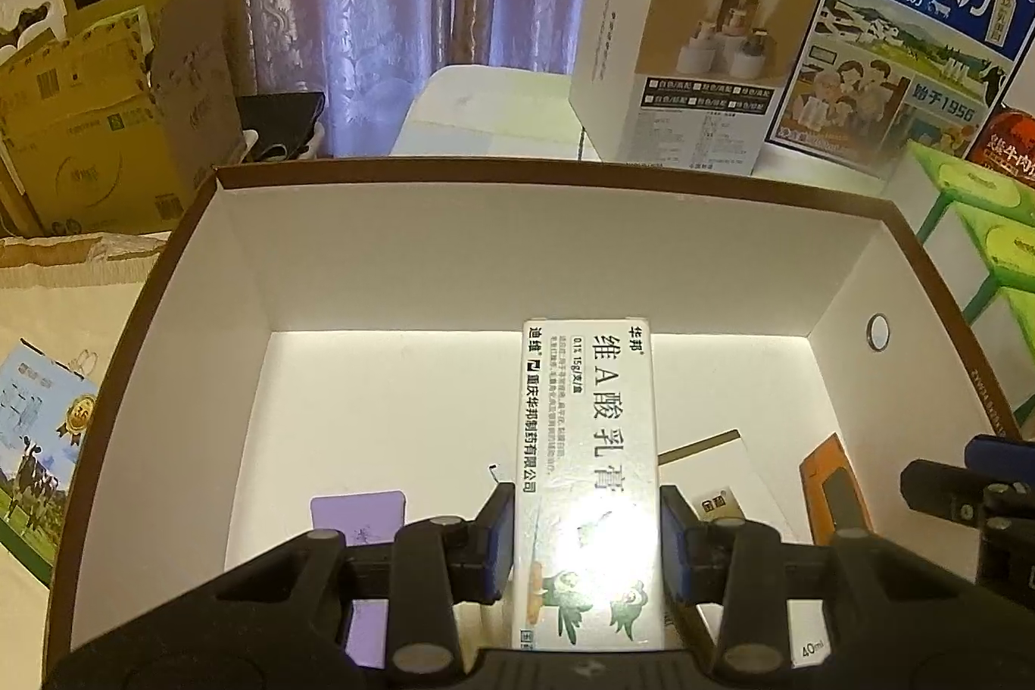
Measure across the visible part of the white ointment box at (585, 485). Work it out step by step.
True size ≈ 3.7 cm
Edges: (517, 486), (659, 484)
Size in pixels = √((659 − 517)² + (486 − 484)²) = 142 px
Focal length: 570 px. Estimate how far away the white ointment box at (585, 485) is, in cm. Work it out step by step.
Distance = focal length × true size / size in pixels = 570 × 3.7 / 142 = 14.9 cm
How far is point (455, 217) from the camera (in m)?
0.249
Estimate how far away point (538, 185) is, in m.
0.240
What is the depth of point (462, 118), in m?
0.456
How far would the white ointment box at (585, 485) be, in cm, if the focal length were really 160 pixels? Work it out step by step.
Distance = focal length × true size / size in pixels = 160 × 3.7 / 142 = 4.2 cm
